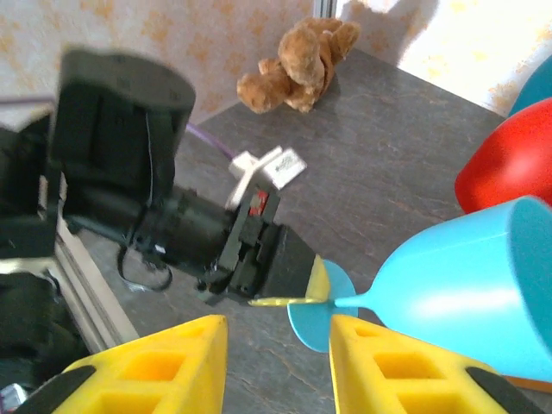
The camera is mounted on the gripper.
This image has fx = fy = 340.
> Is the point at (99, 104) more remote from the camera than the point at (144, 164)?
no
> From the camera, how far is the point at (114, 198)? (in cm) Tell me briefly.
Its depth is about 21.4 centimeters.
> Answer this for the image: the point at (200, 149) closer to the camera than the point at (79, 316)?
no
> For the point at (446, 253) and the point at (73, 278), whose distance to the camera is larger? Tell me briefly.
The point at (73, 278) sits farther back.
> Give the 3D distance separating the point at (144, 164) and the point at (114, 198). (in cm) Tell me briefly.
The distance is about 4.0 centimeters.
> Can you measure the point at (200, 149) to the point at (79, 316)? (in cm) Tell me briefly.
They're about 31.9 centimeters apart.
